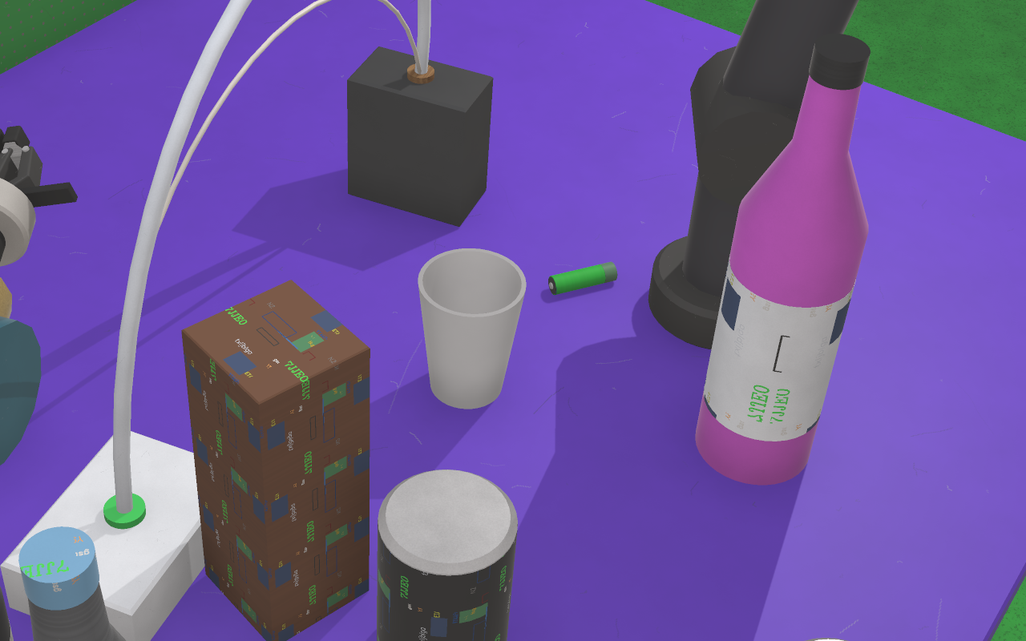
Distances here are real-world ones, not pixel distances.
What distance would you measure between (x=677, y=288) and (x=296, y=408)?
393 mm

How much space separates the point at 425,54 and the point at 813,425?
39.0 centimetres

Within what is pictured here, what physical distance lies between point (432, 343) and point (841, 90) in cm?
31.8

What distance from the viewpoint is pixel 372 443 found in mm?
1020

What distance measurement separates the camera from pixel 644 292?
3.787 feet

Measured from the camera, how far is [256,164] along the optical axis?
4.087 feet

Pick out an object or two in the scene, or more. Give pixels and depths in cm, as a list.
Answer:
- cup (466, 338): 99.8 cm
- box (281, 457): 80.2 cm

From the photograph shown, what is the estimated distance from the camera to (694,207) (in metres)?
1.081

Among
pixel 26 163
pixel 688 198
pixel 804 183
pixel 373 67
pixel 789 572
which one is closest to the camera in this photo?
pixel 804 183

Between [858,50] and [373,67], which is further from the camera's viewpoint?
[373,67]

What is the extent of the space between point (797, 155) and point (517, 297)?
21.1 centimetres

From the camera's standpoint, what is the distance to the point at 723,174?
1018mm

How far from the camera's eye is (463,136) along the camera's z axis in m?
1.144

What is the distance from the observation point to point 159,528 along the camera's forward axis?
35.50 inches

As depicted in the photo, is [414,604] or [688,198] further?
[688,198]

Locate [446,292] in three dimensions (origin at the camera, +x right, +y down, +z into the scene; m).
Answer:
(-0.044, -0.018, 1.046)

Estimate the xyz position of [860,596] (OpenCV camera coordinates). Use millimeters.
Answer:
(209, 166, 948)

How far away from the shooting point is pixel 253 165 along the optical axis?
4.083ft
